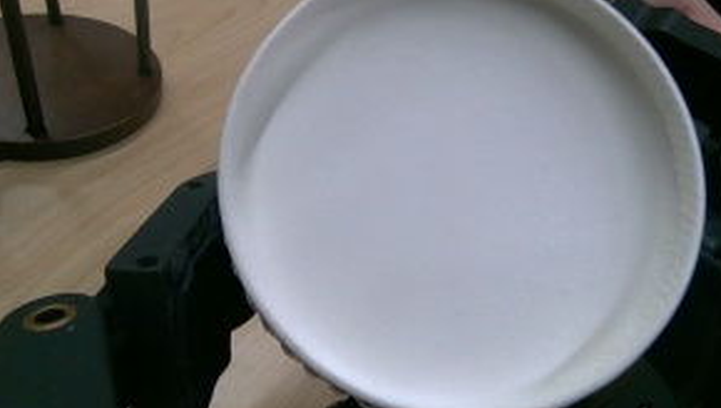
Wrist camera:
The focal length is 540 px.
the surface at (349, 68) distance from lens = 8 cm
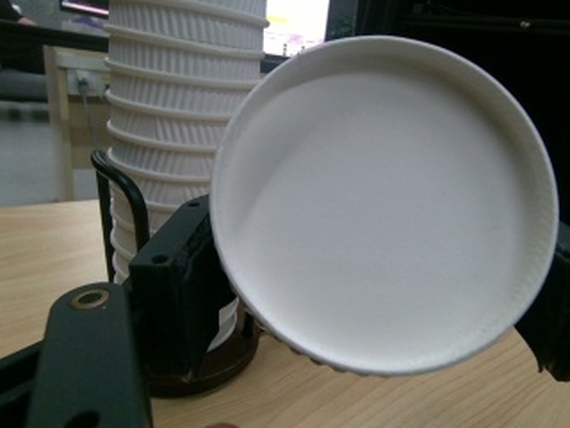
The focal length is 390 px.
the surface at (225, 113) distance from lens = 19 cm
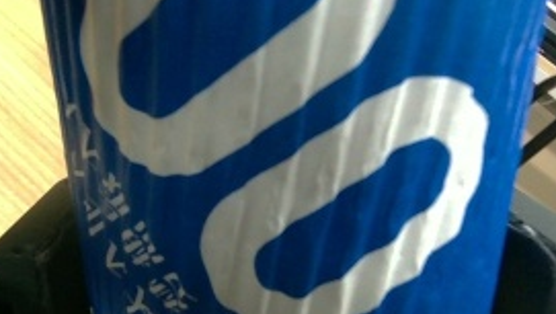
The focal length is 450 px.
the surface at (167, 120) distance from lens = 4 cm
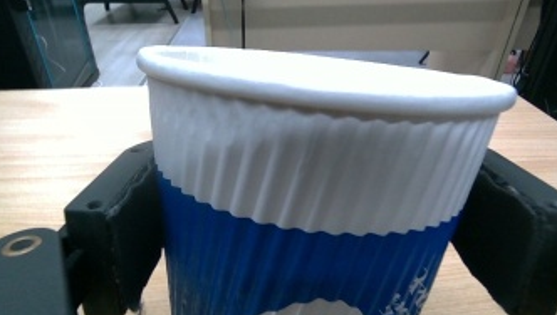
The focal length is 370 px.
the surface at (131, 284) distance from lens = 7 cm
